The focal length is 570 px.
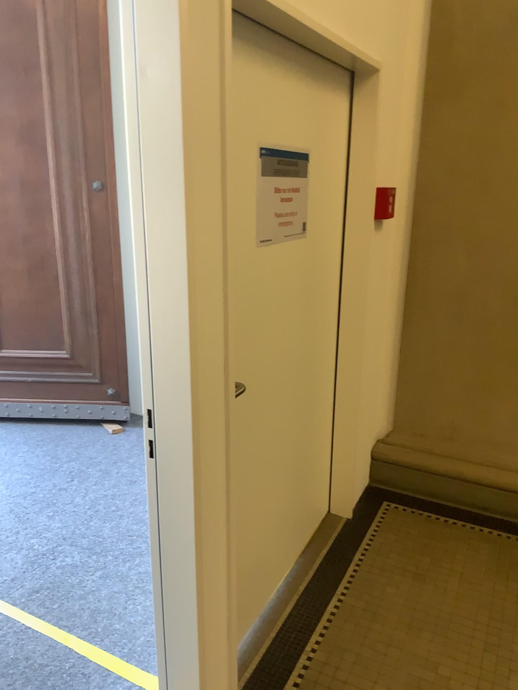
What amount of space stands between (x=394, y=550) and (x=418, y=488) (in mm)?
516

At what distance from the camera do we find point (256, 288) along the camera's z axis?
1774mm

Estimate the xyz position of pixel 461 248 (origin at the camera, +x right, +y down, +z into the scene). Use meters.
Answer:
(0.96, -0.42, 2.70)

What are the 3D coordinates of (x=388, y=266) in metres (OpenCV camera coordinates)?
(0.66, -0.35, 2.88)

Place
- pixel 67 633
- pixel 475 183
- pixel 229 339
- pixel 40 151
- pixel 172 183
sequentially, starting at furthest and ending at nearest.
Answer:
pixel 40 151, pixel 475 183, pixel 67 633, pixel 229 339, pixel 172 183

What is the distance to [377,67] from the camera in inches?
85.7

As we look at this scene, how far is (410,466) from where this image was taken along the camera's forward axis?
301 cm

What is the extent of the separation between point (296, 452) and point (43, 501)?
1383 mm

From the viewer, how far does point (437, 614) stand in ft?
7.13

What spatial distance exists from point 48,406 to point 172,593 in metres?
2.53

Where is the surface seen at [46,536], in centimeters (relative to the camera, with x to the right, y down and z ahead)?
(-96, 90, 259)

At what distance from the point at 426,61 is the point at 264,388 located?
1704 millimetres

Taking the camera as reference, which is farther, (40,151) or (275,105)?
(40,151)

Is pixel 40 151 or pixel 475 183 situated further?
pixel 40 151

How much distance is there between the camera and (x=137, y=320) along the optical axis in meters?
1.31

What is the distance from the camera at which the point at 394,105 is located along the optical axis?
256cm

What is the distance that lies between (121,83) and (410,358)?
217cm

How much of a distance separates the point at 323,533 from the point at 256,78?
6.41 ft

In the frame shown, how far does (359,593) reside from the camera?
2281mm

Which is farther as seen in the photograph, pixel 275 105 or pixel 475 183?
pixel 475 183

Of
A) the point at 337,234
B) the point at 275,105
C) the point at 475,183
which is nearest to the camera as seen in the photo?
the point at 275,105

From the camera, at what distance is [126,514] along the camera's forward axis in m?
2.75

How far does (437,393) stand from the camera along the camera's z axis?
2926mm
